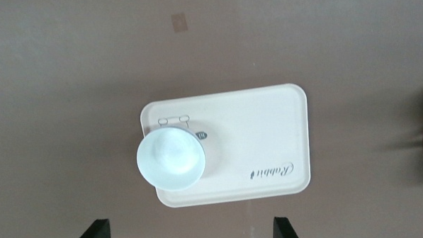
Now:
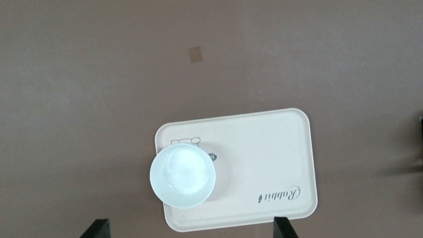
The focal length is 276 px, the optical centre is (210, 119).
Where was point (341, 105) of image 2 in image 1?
[343, 78]
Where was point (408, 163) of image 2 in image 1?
[409, 138]
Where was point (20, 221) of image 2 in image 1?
[15, 199]
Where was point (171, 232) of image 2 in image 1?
[164, 207]
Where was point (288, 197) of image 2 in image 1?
[280, 173]
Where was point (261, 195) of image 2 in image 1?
[253, 172]
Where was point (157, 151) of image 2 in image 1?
[144, 132]
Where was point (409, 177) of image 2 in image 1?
[408, 152]
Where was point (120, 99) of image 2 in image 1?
[99, 76]
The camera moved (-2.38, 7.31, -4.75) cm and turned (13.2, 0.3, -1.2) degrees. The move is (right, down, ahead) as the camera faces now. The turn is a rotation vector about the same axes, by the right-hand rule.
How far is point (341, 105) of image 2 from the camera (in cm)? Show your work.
Match in image 1: (343, 78)
Lens distortion: small
With the camera's turn undone = (343, 78) rotated by (-13.2, -0.3, 1.2) degrees = (341, 145)
Disparity in y = 145 - 105 = 40 px
Pixels from centre = 145 - 119 = 26 px
Depth = (focal length · move down - pixels from centre · move ahead) / disparity = (276 · 7.31 - 26 · (-4.75)) / 40 = (2017.56 - (-123.5)) / 40 = 2141.06 / 40 = 53.5 cm
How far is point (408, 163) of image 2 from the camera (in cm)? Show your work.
Match in image 1: (409, 138)
Lens distortion: small
With the camera's turn undone = (409, 138) rotated by (-13.2, -0.3, 1.2) degrees = (415, 208)
Disparity in y = 208 - 163 = 45 px
Pixels from centre = 208 - 119 = 89 px
Depth = (focal length · move down - pixels from centre · move ahead) / disparity = (276 · 7.31 - 89 · (-4.75)) / 45 = (2017.56 - (-422.75)) / 45 = 2440.31 / 45 = 54.2 cm
